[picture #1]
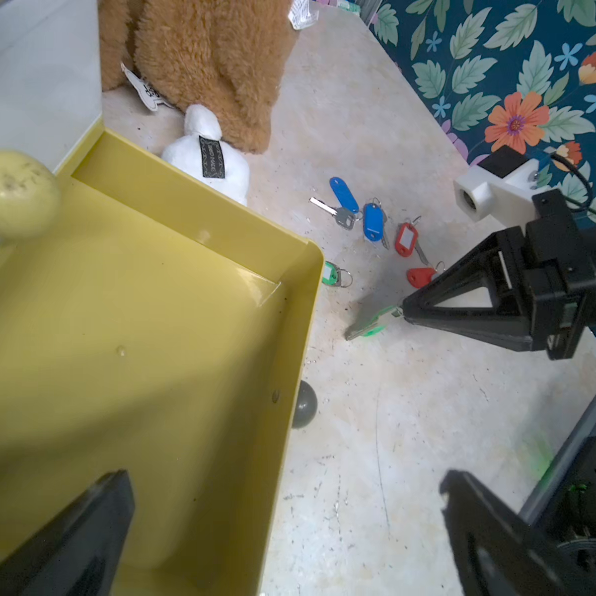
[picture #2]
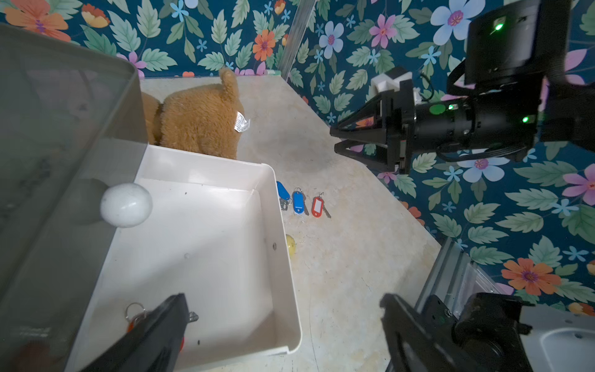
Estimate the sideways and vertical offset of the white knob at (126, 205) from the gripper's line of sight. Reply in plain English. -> Jog 10.4 centimeters left and 1.8 centimeters up.
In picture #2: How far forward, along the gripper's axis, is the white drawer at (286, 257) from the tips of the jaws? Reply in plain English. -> Roughly 10.9 centimeters ahead of the tips.
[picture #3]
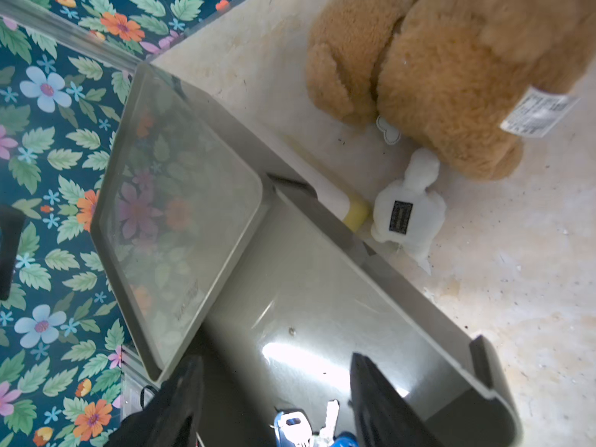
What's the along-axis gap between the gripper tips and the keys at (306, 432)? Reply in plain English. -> Around 5.8 centimeters to go.
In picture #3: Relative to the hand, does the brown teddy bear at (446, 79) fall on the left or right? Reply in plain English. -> It's right for the brown teddy bear at (446, 79).
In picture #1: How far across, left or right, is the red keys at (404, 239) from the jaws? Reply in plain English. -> My estimate is 13.0 centimeters right.
